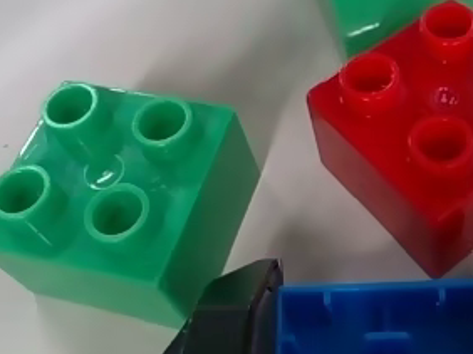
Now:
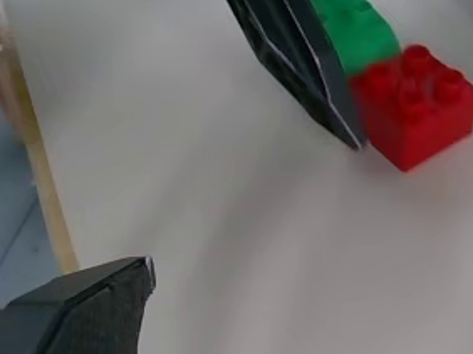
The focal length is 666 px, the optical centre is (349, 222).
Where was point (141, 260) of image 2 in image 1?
on the gripper
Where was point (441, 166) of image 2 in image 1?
out of view
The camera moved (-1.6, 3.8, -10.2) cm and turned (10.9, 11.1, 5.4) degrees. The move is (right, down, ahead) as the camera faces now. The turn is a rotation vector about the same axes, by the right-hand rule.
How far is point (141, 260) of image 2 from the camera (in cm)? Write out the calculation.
Match in image 1: it moves with the camera, so can't triangulate
Depth ≈ 9.9 cm
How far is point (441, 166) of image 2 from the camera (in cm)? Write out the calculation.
Match in image 1: out of view, so can't triangulate
Depth ≈ 21.9 cm
